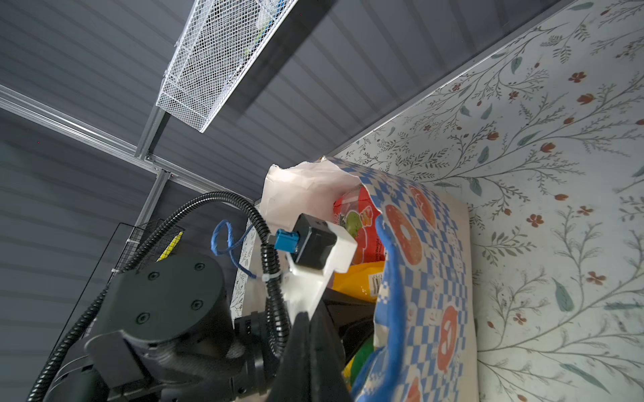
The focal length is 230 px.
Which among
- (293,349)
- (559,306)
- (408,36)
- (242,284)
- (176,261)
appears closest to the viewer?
(293,349)

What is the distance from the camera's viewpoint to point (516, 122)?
0.369 meters

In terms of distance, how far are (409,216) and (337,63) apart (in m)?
0.441

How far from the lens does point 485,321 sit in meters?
0.308

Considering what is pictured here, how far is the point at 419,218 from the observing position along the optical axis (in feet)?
0.723

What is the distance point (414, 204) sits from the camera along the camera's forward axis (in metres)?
0.227

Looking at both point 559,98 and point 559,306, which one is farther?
point 559,98

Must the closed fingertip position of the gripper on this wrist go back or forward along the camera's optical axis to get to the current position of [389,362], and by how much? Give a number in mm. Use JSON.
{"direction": "forward", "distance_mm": 62}

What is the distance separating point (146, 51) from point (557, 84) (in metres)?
0.801

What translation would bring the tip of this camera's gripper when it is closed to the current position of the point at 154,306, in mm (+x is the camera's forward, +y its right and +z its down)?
(40, -92, 11)

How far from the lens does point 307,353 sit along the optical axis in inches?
2.82

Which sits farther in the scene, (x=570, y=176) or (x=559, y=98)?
(x=559, y=98)

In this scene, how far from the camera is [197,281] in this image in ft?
0.490

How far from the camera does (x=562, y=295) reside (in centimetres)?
26.7

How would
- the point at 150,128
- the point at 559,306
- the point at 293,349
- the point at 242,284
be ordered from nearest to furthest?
1. the point at 293,349
2. the point at 559,306
3. the point at 150,128
4. the point at 242,284

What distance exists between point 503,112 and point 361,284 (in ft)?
1.268

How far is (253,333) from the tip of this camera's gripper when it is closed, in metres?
0.124

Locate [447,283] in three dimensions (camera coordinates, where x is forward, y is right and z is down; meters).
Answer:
(0.219, 0.134, 0.080)

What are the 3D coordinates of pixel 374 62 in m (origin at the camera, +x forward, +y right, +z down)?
(0.517, 0.147, -0.287)

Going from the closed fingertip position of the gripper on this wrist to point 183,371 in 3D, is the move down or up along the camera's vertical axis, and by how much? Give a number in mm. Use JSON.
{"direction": "down", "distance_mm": 51}

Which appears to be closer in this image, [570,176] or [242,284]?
[570,176]

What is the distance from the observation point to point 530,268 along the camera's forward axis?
0.966ft

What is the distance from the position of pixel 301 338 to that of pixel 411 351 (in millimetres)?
136

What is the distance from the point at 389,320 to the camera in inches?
6.41

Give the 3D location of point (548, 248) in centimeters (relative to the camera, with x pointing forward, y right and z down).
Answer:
(28.9, 30.6, 6.4)

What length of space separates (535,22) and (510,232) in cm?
37.6

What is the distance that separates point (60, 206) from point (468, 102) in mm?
1085
